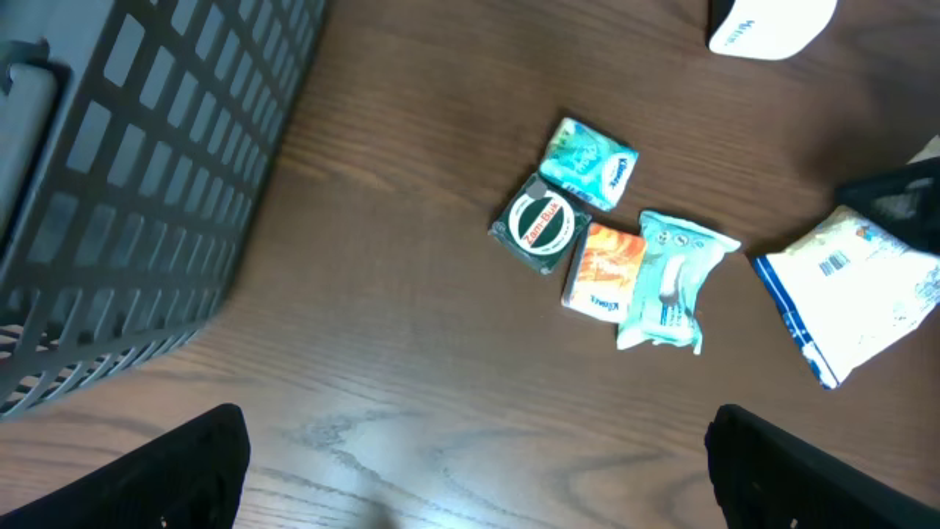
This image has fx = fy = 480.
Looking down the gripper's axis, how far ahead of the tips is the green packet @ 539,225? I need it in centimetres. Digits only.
30.5

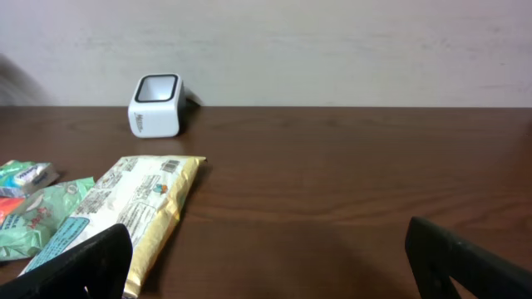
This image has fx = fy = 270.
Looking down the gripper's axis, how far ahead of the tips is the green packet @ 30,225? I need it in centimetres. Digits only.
14.2

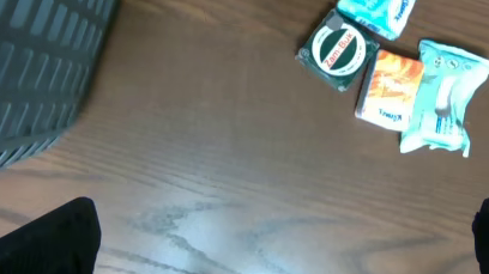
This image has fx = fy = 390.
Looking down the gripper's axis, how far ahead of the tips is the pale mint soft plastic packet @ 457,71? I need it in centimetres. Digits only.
29.5

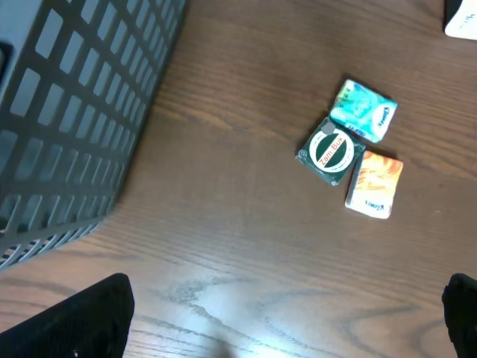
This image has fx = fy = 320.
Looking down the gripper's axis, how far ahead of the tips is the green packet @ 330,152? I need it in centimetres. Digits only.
30.3

